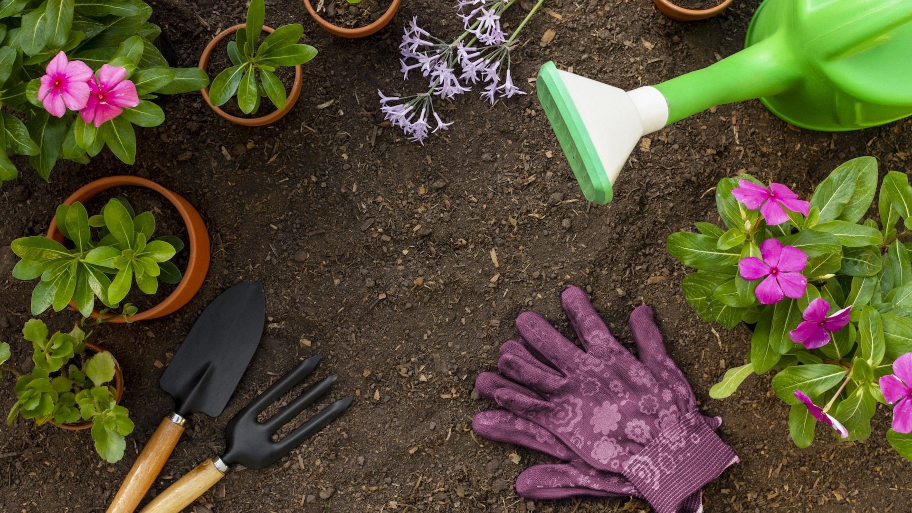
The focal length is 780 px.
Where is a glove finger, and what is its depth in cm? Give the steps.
Position in the image: (571, 482)
Opposite edges: (516, 479), (636, 489)
Apparent size = √((636 − 516)² + (489 − 479)²) = 120 px
Physical size ≈ 11.0 cm
Distance from the camera = focal length × physical size ÷ apparent size = 780 × 11.0 ÷ 120 = 71.5 cm
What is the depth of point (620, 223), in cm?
73.3
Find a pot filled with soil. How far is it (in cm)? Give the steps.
Position in the image: (118, 252)
Opposite edges: (16, 267), (208, 241)
Apparent size = √((208 − 16)² + (267 − 241)²) = 194 px
Physical size ≈ 14.7 cm
Distance from the camera = focal length × physical size ÷ apparent size = 780 × 14.7 ÷ 194 = 59.1 cm
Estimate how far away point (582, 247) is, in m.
0.735
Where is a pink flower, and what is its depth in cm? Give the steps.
Position in the image: (770, 200)
Opposite edges: (732, 190), (807, 211)
Apparent size = √((807 − 732)² + (211 − 190)²) = 78 px
Physical size ≈ 5.0 cm
Distance from the camera = focal length × physical size ÷ apparent size = 780 × 5.0 ÷ 78 = 50.0 cm
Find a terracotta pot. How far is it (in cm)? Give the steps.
Position in the image: (192, 234)
Opposite edges: (97, 180), (197, 291)
Apparent size = √((197 − 97)² + (291 − 180)²) = 149 px
Physical size ≈ 13.1 cm
Distance from the camera = focal length × physical size ÷ apparent size = 780 × 13.1 ÷ 149 = 68.6 cm
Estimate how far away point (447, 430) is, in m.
0.732
